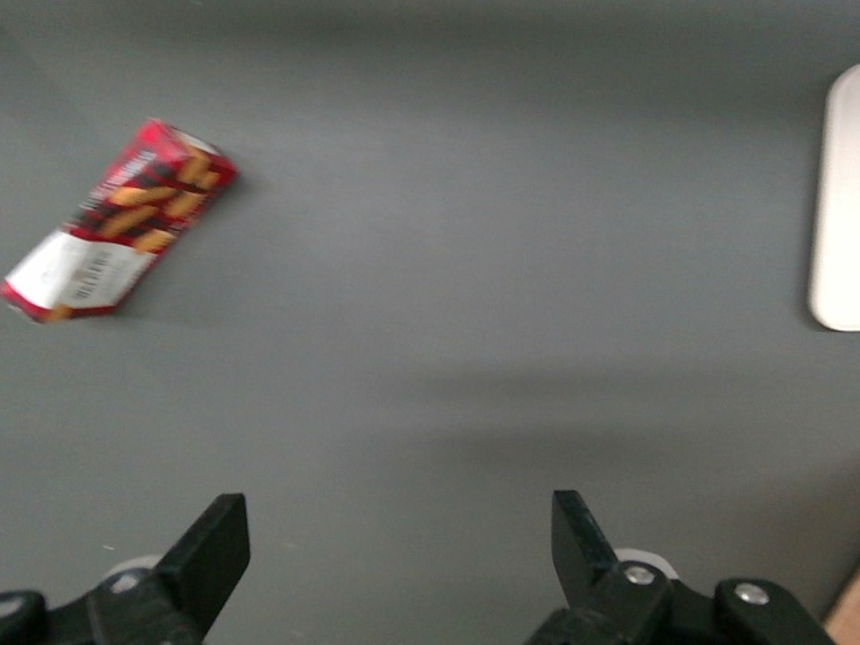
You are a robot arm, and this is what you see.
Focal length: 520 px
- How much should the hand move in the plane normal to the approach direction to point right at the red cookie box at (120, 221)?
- Left 27.0 centimetres, then up 9.8 centimetres.
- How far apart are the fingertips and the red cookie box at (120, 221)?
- 43.6 centimetres.
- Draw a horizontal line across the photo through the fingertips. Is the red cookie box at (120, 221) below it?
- No.
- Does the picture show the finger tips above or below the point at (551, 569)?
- Above.
